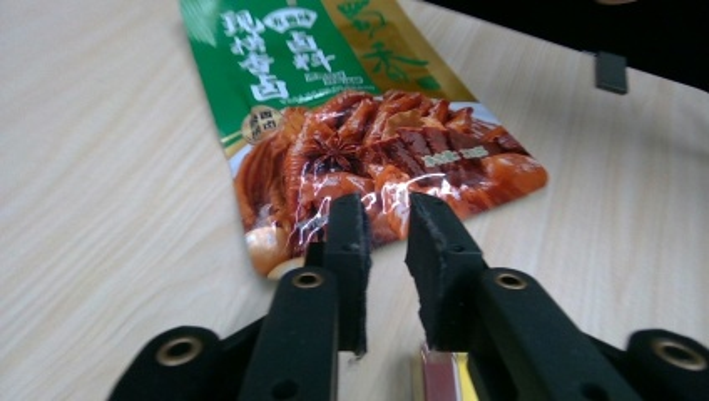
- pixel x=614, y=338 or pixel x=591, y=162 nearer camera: Pixel x=614, y=338
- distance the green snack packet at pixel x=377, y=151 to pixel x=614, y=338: 0.14 meters
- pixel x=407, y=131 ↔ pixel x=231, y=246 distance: 0.11 meters
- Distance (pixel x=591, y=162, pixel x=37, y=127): 0.32 meters
